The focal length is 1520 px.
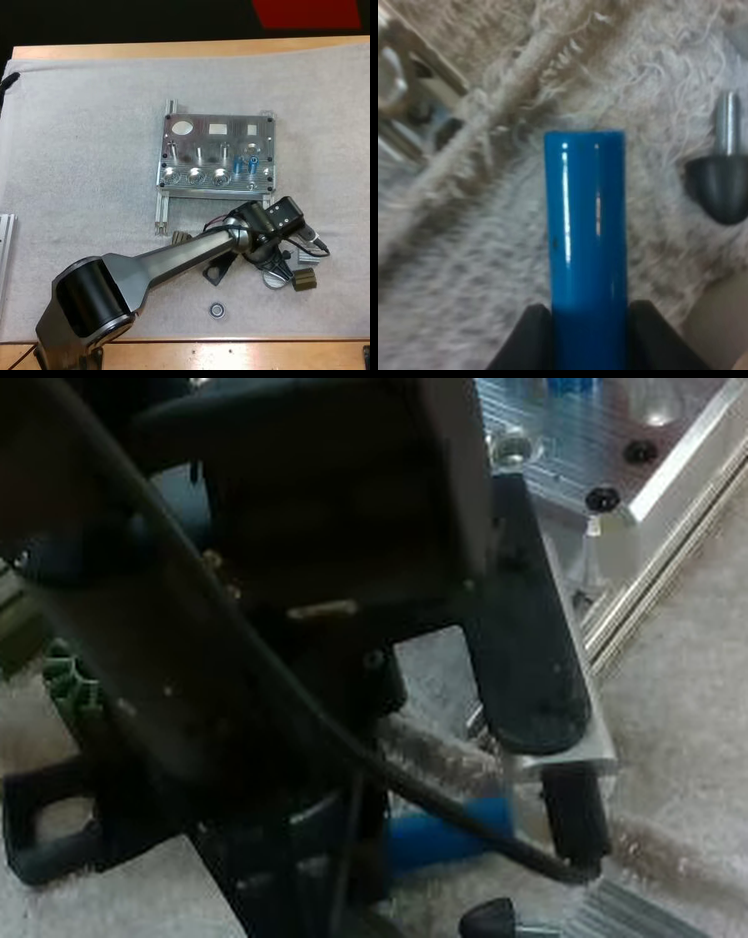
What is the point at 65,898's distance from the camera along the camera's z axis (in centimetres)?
49.9

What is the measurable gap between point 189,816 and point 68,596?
9.6 centimetres

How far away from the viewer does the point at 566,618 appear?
383mm

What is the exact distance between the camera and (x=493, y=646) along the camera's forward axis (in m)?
0.381

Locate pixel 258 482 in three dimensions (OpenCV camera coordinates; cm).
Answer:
(-2.2, -3.3, 28.8)

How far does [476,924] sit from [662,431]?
16.9 centimetres

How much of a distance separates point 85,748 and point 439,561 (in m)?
0.240

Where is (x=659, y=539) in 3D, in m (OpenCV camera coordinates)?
(0.092, -0.038, 0.508)

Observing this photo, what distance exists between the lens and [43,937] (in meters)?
0.492

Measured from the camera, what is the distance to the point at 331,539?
0.301 meters

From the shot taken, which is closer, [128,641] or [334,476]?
[334,476]

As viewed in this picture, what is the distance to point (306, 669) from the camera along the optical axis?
0.350 meters

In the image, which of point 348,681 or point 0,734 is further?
point 0,734

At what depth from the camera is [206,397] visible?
0.272 metres

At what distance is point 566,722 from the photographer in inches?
14.38

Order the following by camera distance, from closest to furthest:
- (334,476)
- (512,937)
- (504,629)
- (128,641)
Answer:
(334,476) < (128,641) < (504,629) < (512,937)

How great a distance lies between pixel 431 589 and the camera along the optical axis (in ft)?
1.027

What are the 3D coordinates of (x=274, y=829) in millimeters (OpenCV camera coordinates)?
(-25, 43, 383)

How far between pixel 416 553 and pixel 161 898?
0.229m

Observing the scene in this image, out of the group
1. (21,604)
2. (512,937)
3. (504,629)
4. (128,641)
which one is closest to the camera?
(128,641)

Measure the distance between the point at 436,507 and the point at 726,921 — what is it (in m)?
0.226

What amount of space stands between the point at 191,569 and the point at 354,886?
146mm

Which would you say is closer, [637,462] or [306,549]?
[306,549]
